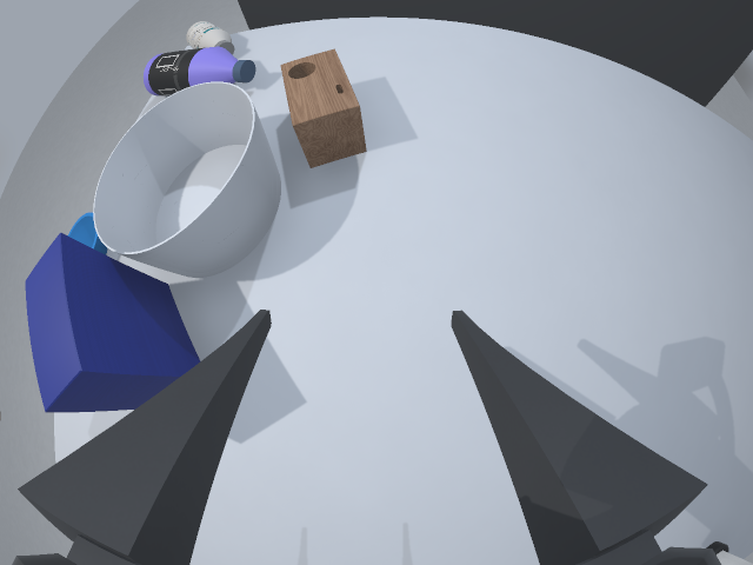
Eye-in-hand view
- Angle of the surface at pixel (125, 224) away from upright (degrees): 5 degrees
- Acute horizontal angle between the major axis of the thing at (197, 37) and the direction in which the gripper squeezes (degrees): 49 degrees
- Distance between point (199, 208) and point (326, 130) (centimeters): 15.7 cm
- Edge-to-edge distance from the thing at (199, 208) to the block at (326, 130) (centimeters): 2.5 cm
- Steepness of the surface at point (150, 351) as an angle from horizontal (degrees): 90 degrees
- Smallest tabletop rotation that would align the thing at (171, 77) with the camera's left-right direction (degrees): 21 degrees
